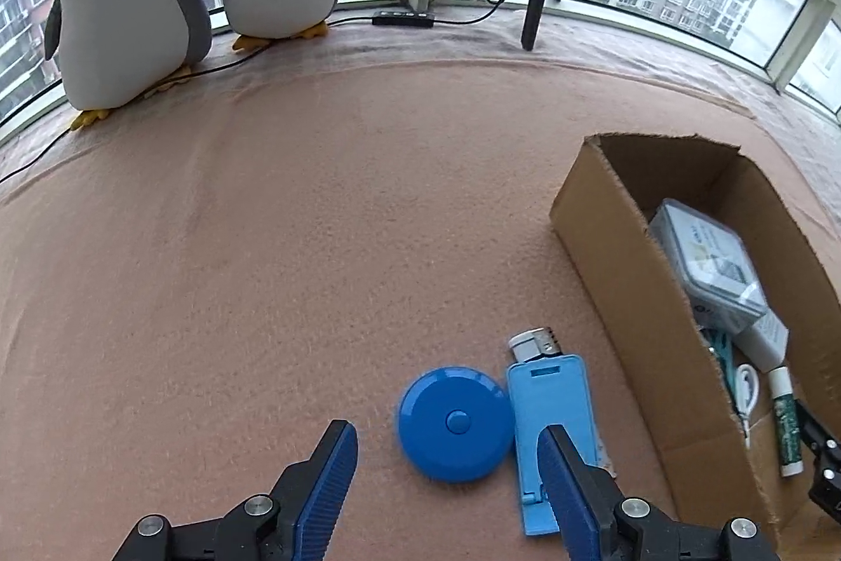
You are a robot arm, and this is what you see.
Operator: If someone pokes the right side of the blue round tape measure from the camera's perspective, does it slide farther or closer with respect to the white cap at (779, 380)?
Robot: farther
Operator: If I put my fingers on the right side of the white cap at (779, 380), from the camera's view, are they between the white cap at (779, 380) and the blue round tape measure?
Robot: no
